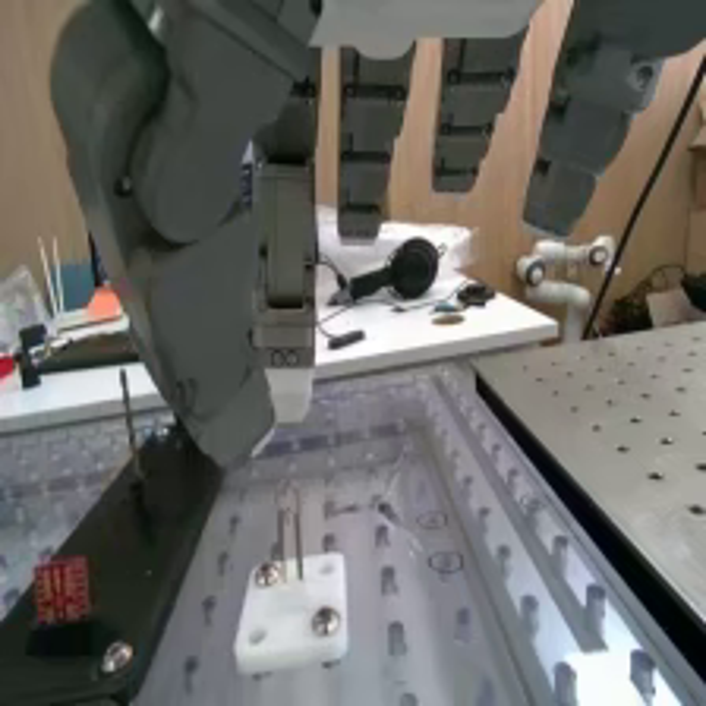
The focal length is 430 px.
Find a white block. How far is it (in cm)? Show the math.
Location: (291, 631)
Edge pixels: (242, 615), (346, 610)
Span in pixels = sqrt((346 - 242)^2 + (615 - 610)^2) = 104 px
Physical span ≈ 3.9 cm
Distance = focal length * physical span / span in pixels = 430 * 3.9 / 104 = 16.1 cm
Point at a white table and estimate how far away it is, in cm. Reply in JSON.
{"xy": [433, 335], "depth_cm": 71.2}
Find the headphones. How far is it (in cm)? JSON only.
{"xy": [414, 269], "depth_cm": 94.9}
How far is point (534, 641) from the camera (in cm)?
14.6
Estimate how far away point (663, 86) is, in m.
2.595
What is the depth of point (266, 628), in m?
0.154
